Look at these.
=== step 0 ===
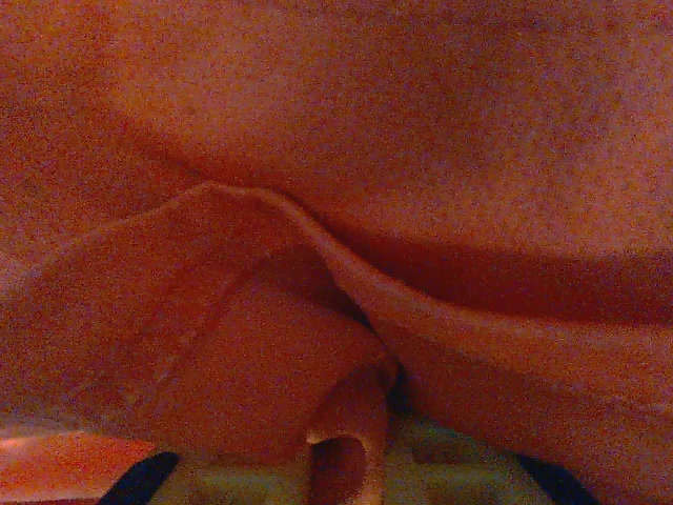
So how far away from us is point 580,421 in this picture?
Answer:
5.9 centimetres
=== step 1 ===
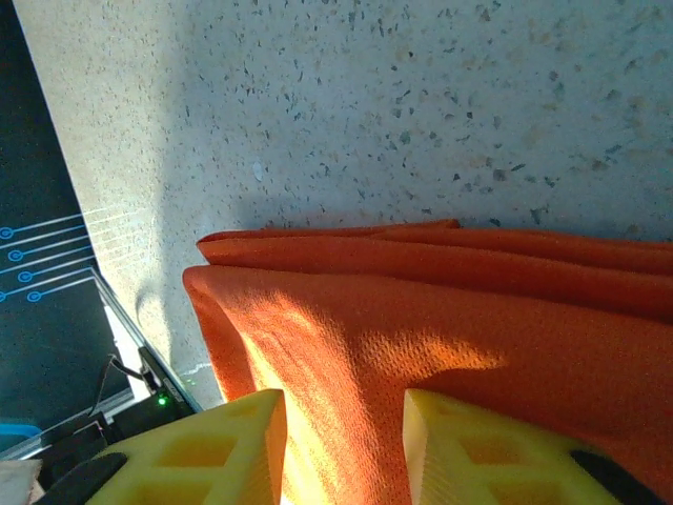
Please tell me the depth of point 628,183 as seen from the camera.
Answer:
7.8 centimetres
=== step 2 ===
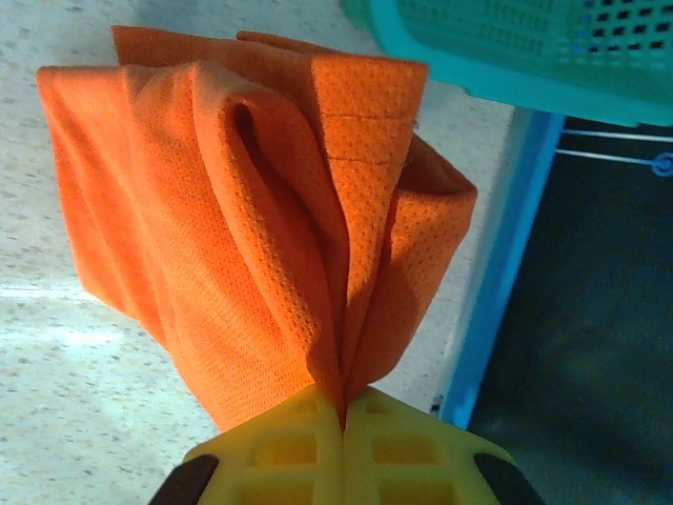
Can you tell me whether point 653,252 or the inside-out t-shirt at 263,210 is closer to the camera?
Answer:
the inside-out t-shirt at 263,210
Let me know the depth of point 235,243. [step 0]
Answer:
8.2 centimetres
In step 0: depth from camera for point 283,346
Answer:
7.0 centimetres
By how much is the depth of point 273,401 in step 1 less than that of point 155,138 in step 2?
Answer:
4.0 centimetres
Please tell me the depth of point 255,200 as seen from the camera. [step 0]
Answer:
8.0 centimetres
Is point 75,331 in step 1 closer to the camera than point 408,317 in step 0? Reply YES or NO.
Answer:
NO
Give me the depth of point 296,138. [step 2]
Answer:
8.7 centimetres
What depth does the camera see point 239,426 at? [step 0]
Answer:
6.3 centimetres
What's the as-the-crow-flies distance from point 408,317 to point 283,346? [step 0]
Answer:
2.1 centimetres
